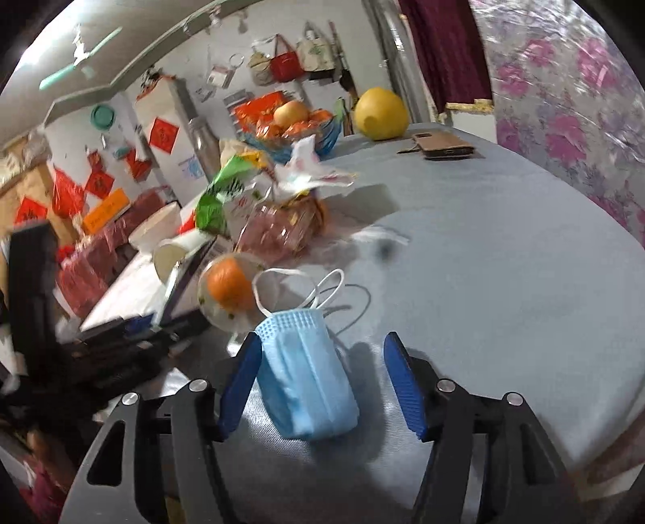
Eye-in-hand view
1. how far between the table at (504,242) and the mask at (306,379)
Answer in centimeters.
roughly 17.5 cm
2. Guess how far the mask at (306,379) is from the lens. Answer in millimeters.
roughly 99 mm
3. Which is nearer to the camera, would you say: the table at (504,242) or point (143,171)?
the table at (504,242)
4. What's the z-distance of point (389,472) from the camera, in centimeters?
roughly 7.9 cm
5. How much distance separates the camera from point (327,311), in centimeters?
roughly 16.5 cm
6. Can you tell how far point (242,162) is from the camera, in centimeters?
roughly 21.1 cm
